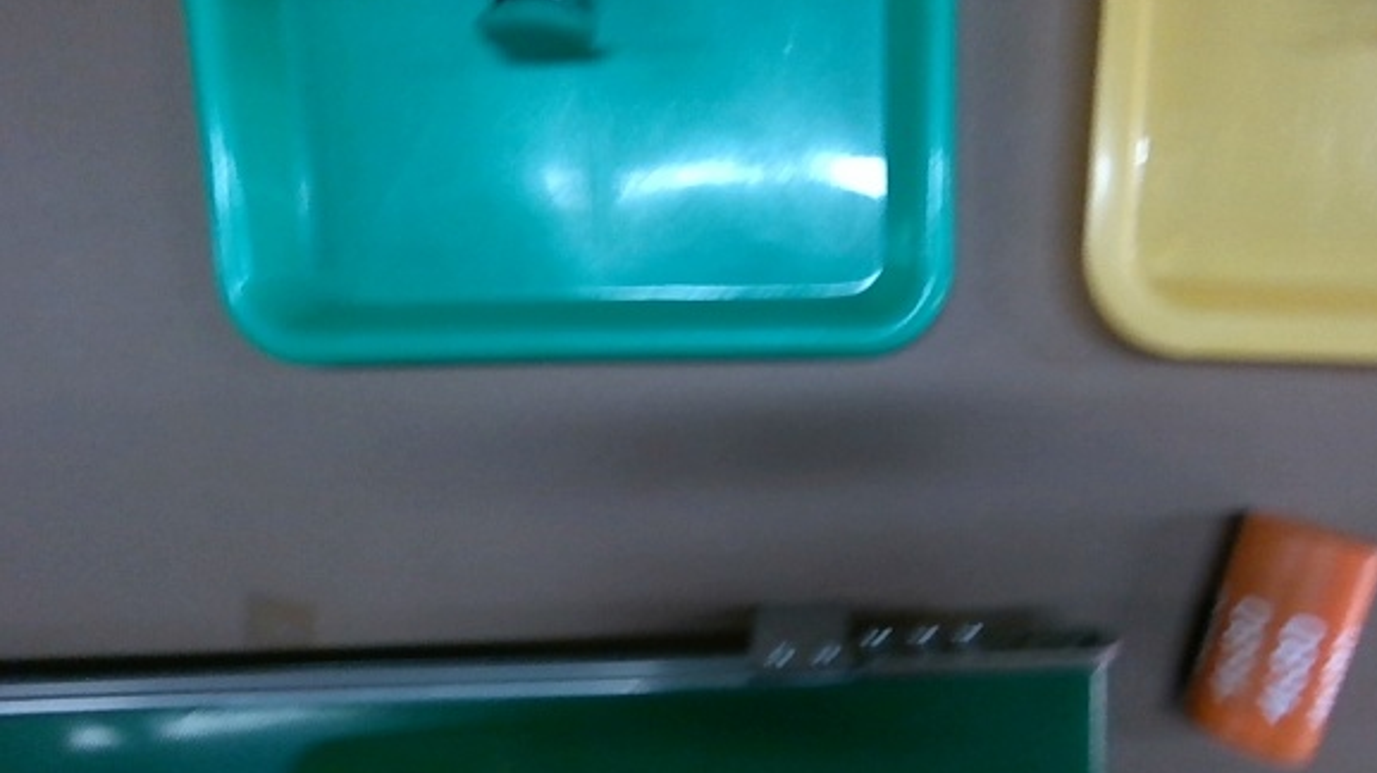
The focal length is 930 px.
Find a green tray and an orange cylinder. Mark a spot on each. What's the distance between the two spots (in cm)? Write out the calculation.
Green tray: at (724, 187), depth ≈ 32.8 cm
Orange cylinder: at (1301, 580), depth ≈ 31.9 cm
Gap across the image ≈ 24.5 cm
Depth gap = 32.8 - 31.9 = 0.9 cm
Total distance = √(gap across the image² + depth gap²) = √(24.5² + 0.9²) = 24.5 cm
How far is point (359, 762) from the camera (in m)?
0.296
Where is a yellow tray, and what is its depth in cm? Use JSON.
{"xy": [1306, 194], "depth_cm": 32.1}
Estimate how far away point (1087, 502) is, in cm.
34.3
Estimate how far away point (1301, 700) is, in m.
0.320
